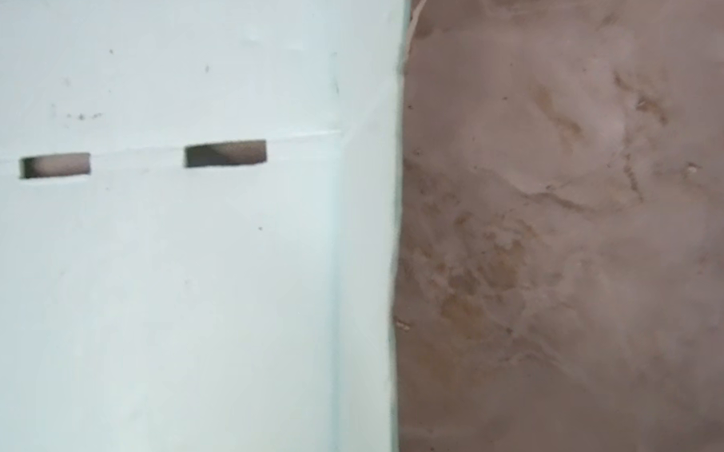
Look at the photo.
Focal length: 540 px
Prompt: The spot at (616, 365) and the spot at (602, 52): distance?
Options: 30.3 centimeters | 7.0 centimeters | 14.6 centimeters
Response: 7.0 centimeters

Prompt: Any idea how far the spot at (262, 376) is from the spot at (523, 321)?
Options: 21.7 centimeters | 6.2 centimeters | 11.6 centimeters
Response: 6.2 centimeters

Prompt: Length of the straight line joining the spot at (477, 228) and the spot at (39, 395)?
Options: 19.2 centimeters | 11.0 centimeters
Response: 11.0 centimeters

Prompt: Let me know the depth of the spot at (262, 376).
Options: 24.2 centimeters | 12.3 centimeters
Response: 12.3 centimeters

Prompt: What distance separates the spot at (39, 395) from the camera?
Options: 18.1 centimeters | 12.6 centimeters | 37.6 centimeters | 26.1 centimeters
Response: 12.6 centimeters

Prompt: Quick sanity check: the spot at (523, 321) more than 10 centimeters out from the camera?
Options: Yes | No
Response: Yes

Prompt: Compute the depth of the spot at (477, 228) in camera coordinates.
Options: 13.0 centimeters | 8.3 centimeters | 20.3 centimeters | 31.9 centimeters
Response: 13.0 centimeters

